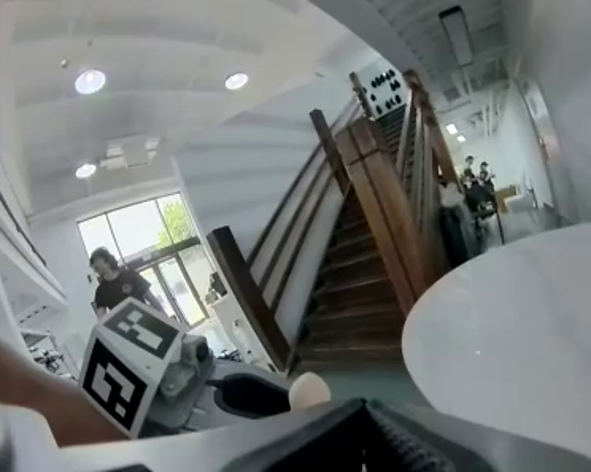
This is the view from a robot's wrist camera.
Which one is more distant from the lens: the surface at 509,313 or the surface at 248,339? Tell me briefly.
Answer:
I think the surface at 248,339.
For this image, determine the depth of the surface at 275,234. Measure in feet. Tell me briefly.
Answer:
Somewhere near 7.7 feet.
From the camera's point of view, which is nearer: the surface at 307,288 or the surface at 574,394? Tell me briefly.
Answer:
It looks like the surface at 574,394 is nearer.
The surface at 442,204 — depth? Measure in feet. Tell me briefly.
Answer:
6.5 feet or so.
